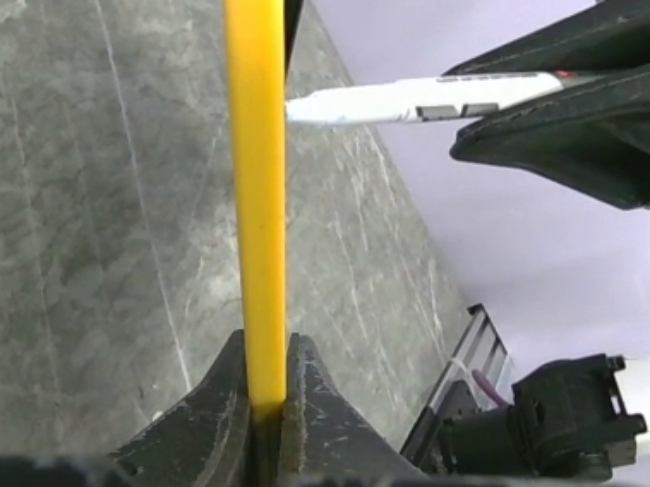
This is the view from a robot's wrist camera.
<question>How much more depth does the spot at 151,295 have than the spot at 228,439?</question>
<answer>10.2 inches.</answer>
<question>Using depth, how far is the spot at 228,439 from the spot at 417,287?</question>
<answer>23.5 inches.</answer>
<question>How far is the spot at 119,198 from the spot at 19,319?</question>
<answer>4.0 inches.</answer>
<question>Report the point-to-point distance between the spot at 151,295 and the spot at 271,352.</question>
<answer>10.4 inches.</answer>
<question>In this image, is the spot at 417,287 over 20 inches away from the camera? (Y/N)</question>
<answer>Y.</answer>
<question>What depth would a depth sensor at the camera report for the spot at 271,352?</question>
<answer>3.7 inches.</answer>
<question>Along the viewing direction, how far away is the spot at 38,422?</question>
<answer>10.2 inches.</answer>
